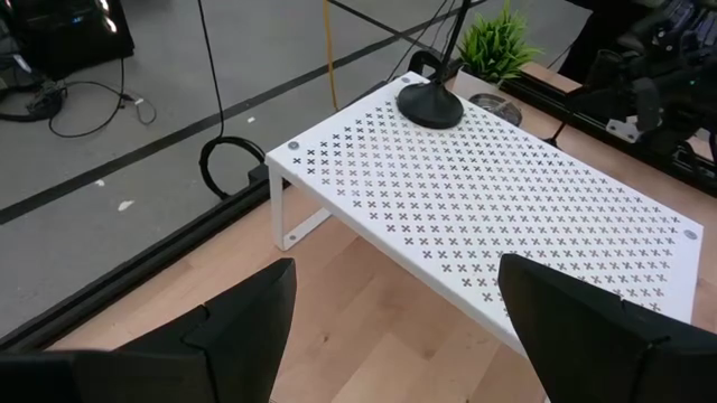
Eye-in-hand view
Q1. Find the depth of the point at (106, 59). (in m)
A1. 2.003

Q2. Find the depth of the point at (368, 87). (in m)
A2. 2.225

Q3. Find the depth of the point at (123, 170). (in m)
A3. 1.518

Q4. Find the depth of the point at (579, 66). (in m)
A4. 0.907

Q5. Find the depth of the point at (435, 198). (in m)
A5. 0.291

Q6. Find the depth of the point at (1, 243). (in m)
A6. 1.226

